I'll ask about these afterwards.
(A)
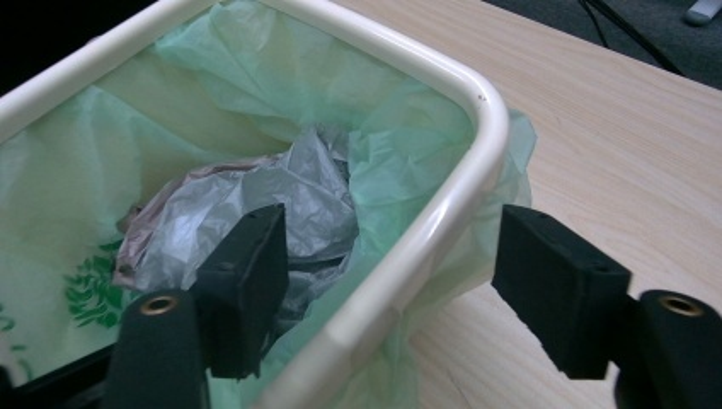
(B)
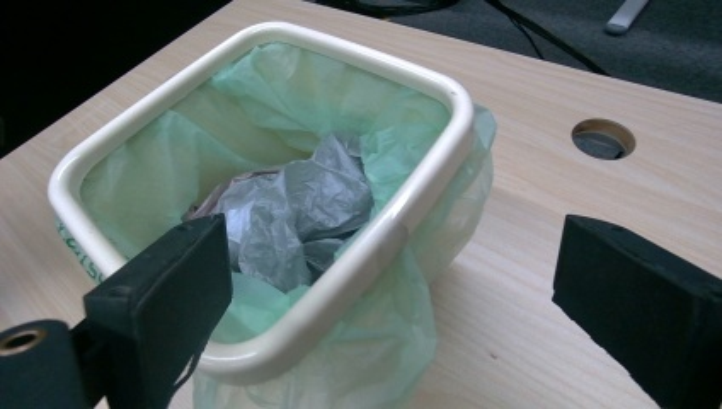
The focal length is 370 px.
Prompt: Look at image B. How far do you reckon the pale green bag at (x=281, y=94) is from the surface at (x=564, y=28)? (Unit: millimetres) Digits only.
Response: 1567

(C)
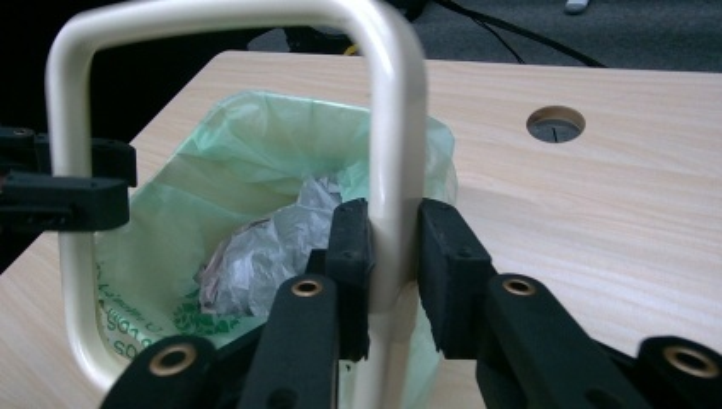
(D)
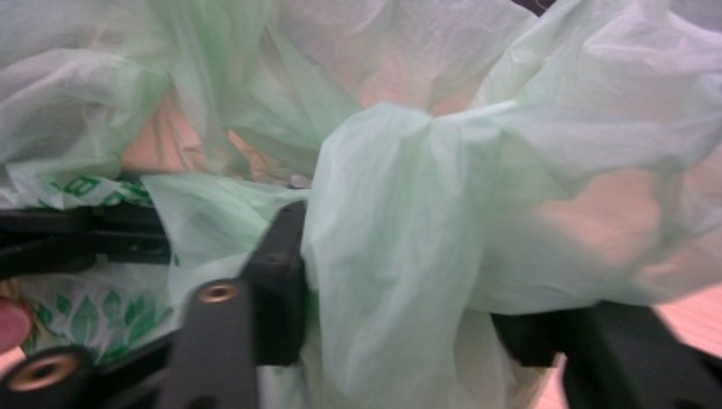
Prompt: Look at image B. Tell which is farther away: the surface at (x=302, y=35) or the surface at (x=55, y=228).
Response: surface at (x=55, y=228)

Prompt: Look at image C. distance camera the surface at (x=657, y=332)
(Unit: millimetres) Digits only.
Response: 232

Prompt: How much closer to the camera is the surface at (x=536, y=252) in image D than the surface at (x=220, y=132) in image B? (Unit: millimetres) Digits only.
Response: 160

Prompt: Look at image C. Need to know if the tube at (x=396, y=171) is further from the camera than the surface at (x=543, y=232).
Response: No.

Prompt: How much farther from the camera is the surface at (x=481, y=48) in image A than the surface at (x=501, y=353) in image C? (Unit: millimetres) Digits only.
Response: 266

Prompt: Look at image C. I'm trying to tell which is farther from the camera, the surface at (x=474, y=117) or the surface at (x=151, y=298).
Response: surface at (x=474, y=117)

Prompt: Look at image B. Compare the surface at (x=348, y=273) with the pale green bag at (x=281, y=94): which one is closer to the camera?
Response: surface at (x=348, y=273)

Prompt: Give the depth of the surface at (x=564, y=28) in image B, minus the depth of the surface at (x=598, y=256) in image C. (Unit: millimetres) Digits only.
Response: 1138

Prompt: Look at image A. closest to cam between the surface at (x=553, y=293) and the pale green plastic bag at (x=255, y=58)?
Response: surface at (x=553, y=293)

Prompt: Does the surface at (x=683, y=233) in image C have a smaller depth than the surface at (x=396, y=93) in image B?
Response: No.

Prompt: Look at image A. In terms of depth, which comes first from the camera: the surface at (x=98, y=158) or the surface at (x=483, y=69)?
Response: surface at (x=98, y=158)

